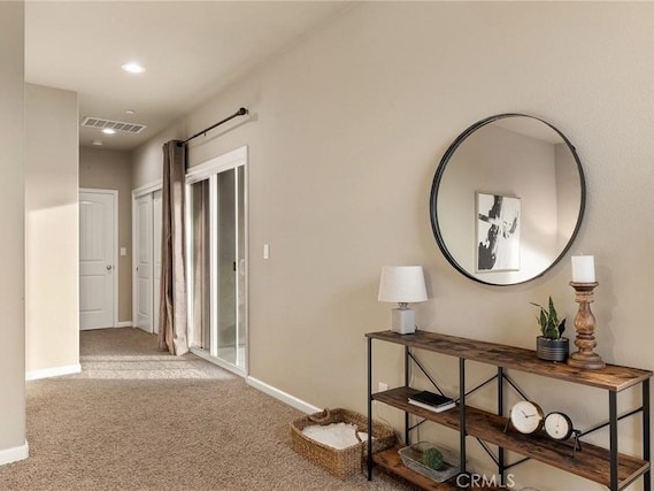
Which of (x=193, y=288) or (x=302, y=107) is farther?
(x=193, y=288)

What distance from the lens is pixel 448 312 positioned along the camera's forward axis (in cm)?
237

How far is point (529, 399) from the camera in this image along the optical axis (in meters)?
2.03

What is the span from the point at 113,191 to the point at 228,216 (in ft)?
10.8

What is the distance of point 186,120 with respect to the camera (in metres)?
5.24

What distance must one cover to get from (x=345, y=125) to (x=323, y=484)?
2.07 m

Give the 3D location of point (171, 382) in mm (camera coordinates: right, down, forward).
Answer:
(-1344, 1187, 4160)

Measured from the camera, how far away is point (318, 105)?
3261mm

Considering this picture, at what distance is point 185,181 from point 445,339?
3876 millimetres

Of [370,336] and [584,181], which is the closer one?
[584,181]

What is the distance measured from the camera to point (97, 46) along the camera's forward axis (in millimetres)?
3538

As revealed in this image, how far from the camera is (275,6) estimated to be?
296 cm

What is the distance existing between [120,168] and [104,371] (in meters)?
3.59

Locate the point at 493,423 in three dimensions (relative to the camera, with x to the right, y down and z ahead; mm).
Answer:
(716, 765, 2016)

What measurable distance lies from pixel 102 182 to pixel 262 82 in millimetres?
4124

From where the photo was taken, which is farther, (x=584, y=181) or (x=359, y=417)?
(x=359, y=417)

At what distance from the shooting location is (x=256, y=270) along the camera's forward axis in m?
3.98

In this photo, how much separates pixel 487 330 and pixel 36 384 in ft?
12.8

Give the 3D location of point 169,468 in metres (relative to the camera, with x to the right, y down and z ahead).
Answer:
(-0.83, 1.18, 2.55)

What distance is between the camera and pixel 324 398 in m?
3.22

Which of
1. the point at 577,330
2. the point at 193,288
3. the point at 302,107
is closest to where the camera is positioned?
the point at 577,330

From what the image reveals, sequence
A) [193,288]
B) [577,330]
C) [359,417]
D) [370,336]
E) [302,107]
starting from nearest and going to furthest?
[577,330], [370,336], [359,417], [302,107], [193,288]

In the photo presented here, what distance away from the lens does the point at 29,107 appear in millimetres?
4445
